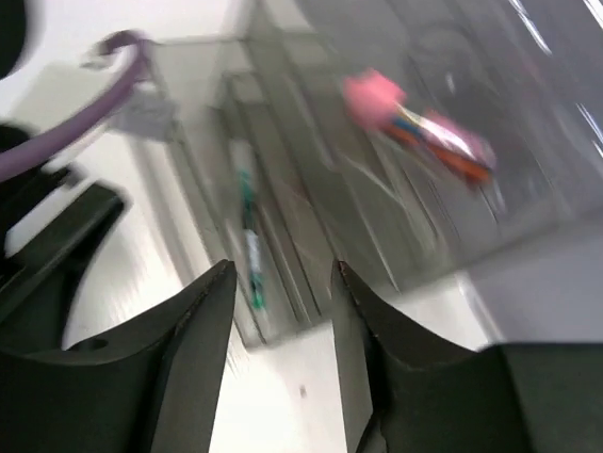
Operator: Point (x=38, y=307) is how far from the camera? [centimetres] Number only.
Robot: 19.2
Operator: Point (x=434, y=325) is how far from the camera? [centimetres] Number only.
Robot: 43.2
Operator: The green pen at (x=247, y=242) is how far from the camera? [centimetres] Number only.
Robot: 39.4
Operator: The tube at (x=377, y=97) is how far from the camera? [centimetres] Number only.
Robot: 32.1
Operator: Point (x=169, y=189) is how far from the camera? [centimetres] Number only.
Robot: 38.6
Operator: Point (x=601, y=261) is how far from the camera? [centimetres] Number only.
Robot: 35.3
